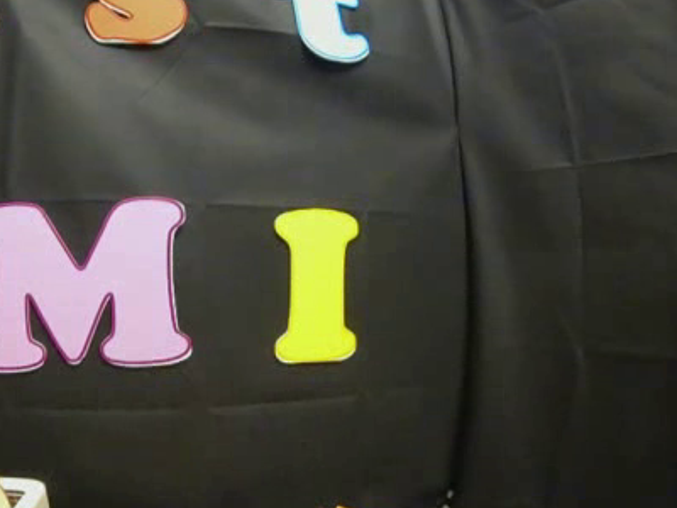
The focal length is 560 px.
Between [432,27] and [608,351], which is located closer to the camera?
[608,351]

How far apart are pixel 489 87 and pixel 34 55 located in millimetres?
971

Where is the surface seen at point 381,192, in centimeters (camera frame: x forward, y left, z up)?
(108.9, -9.1, 13.9)

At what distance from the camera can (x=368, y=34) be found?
1.16 m

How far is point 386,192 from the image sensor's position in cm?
109.5

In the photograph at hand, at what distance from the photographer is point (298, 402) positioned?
938 mm

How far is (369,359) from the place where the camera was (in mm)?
1020

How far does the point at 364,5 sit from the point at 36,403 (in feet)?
3.89

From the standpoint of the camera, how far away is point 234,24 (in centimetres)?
100.4

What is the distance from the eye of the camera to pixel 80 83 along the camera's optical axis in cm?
83.1

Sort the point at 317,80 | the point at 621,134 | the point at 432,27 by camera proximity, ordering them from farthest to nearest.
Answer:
the point at 432,27, the point at 317,80, the point at 621,134

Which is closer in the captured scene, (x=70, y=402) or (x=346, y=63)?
(x=70, y=402)

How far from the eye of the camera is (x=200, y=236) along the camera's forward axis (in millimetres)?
897

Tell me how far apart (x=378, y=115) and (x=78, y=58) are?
615 millimetres

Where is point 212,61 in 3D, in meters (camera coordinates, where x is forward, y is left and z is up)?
(0.967, 0.221, 0.423)

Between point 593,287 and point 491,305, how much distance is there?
234 millimetres

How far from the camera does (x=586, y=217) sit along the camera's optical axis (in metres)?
0.98

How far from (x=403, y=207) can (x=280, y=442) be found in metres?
0.57

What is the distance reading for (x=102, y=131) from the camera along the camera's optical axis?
840mm

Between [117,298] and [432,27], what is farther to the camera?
[432,27]

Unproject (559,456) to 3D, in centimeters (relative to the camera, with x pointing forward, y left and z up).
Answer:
(92.1, -45.4, -41.7)

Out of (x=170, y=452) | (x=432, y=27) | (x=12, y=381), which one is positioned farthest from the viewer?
(x=432, y=27)

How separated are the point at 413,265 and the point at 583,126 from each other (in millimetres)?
488
